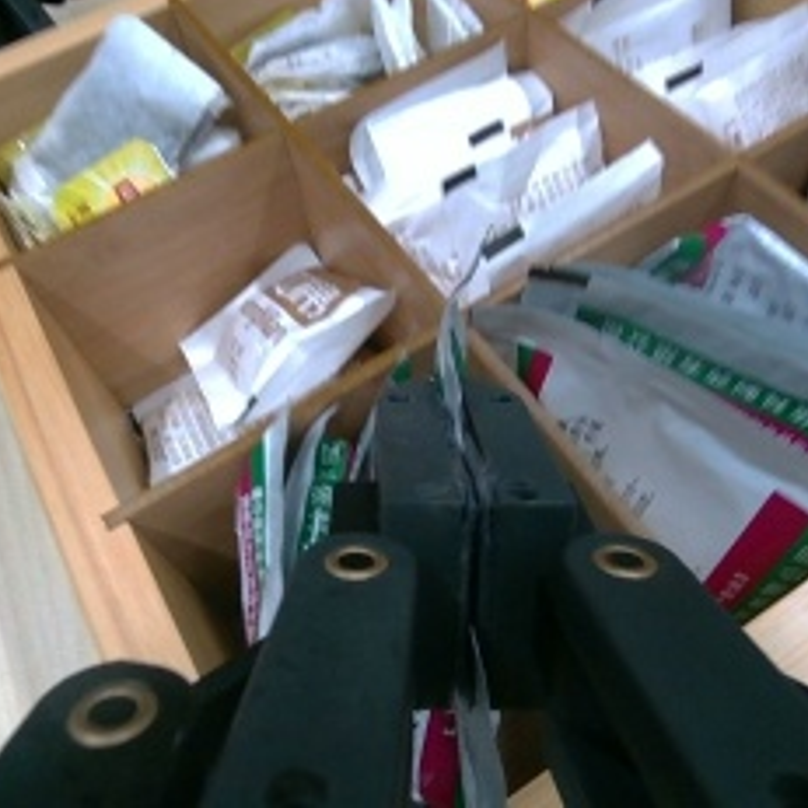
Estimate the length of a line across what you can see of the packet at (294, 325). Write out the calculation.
Real size: about 4.2 cm
Edge pixels: (207, 400), (348, 279)
Size in the image = sqrt((348 - 207)^2 + (400 - 279)^2) = 186 px
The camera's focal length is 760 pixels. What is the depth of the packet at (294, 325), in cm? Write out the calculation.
Distance from the camera = focal length * real size / size in the image = 760 * 4.2 / 186 = 17.2 cm
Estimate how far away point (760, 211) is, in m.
0.15
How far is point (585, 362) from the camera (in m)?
0.14
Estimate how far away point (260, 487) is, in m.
0.12
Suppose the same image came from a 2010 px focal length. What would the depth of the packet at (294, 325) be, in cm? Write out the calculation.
Distance from the camera = focal length * real size / size in the image = 2010 * 4.2 / 186 = 45.4 cm
